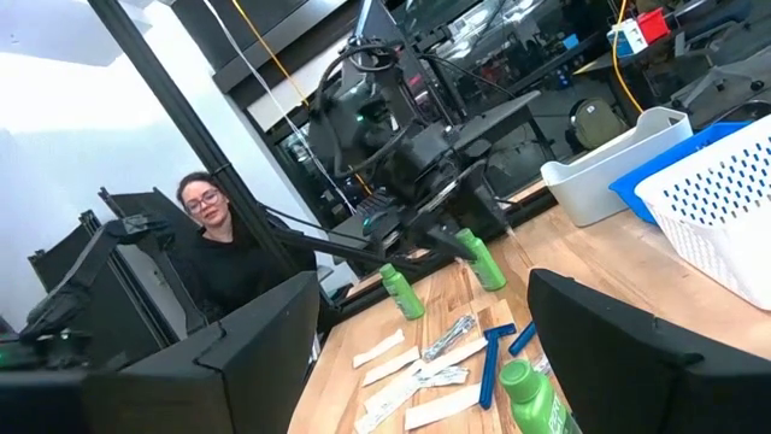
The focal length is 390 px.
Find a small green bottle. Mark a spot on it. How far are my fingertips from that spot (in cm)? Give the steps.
Where the fingertips would meet: at (432, 284), depth ~ 10.9 cm
Small green bottle: at (400, 289), depth ~ 62.0 cm
Forward = object depth - fingertip depth = 62.0 - 10.9 = 51.1 cm
Right of the fingertips ~ -0.1 cm
Down from the fingertips ~ 9.5 cm
Distance = sqrt(forward**2 + right**2 + down**2) = sqrt(51.1**2 + (-0.1)**2 + 9.5**2) = 52.0 cm
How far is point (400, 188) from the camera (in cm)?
44.7
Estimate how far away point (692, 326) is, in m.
0.323
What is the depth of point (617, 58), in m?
2.067
